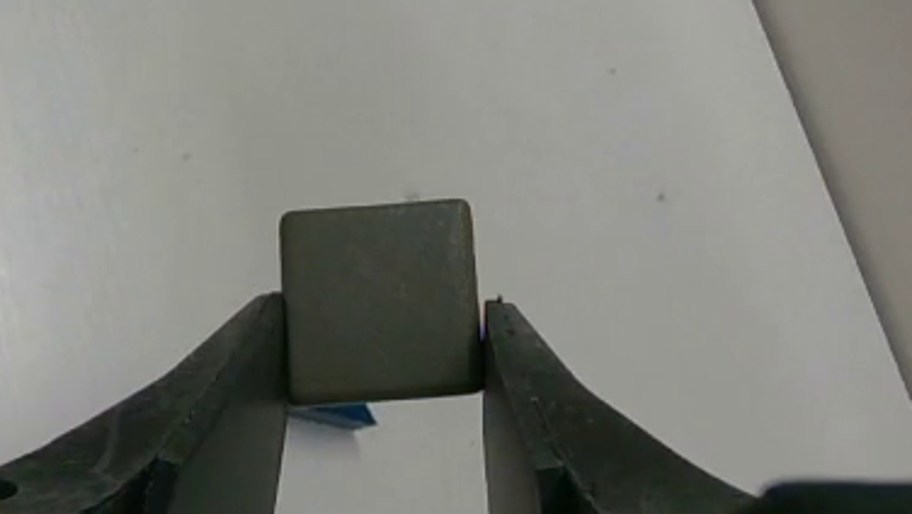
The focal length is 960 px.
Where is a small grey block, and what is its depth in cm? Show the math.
Position in the image: (377, 277)
Opposite edges: (373, 208), (388, 399)
Apparent span = sqrt((388 - 373)^2 + (399 - 208)^2) = 192 px
Real span: about 2.8 cm
Depth = focal length * real span / apparent span = 960 * 2.8 / 192 = 14.0 cm
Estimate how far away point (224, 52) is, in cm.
45.9
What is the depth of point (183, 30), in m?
0.453
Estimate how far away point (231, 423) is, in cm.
10.2
